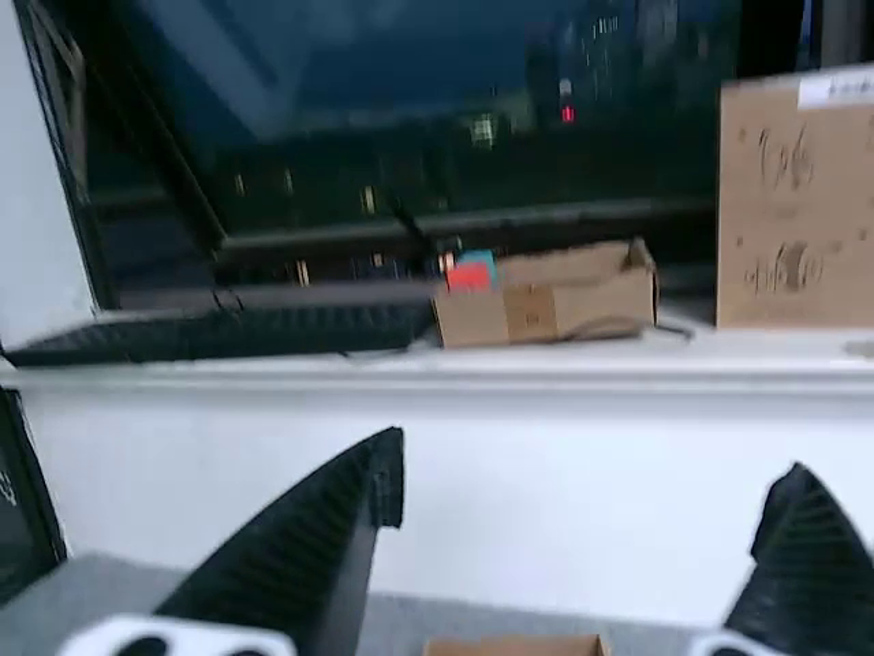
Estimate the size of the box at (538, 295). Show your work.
True size ≈ 18.9 cm
Endpoints: (435, 305), (655, 285)
Apparent size = √((655 - 435)² + (305 - 285)²) = 221 px
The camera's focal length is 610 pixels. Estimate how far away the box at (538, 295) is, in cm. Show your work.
Depth = focal length × true size / apparent size = 610 × 18.9 / 221 = 52.2 cm
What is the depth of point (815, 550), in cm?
9.1
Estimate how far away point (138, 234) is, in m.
0.807
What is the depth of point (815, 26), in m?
0.515
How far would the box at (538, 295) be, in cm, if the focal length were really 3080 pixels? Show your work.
Depth = focal length × true size / apparent size = 3080 × 18.9 / 221 = 263.4 cm
